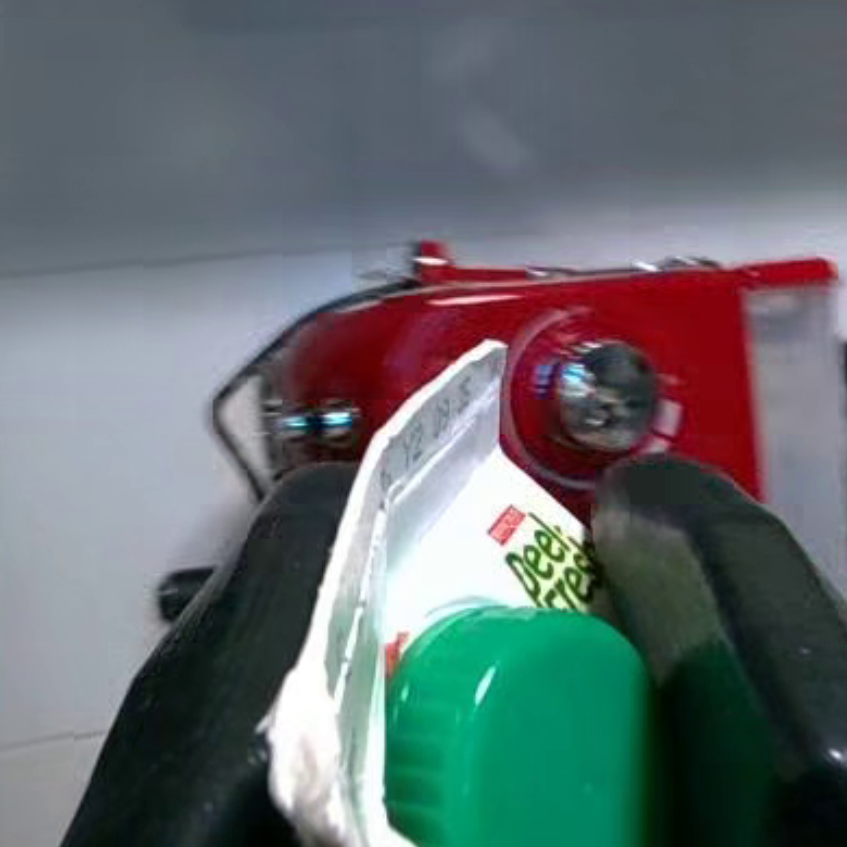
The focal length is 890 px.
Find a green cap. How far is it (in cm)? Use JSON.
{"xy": [524, 748], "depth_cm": 6.5}
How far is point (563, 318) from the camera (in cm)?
36.2
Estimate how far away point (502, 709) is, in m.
0.065
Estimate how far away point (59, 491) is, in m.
0.545
